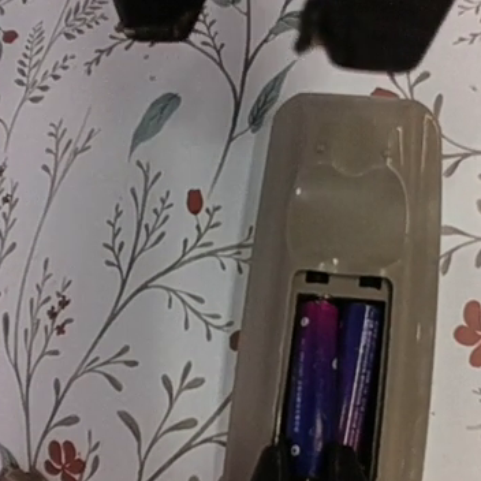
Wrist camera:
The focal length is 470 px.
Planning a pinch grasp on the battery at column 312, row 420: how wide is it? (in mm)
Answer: I'd put it at 11 mm.
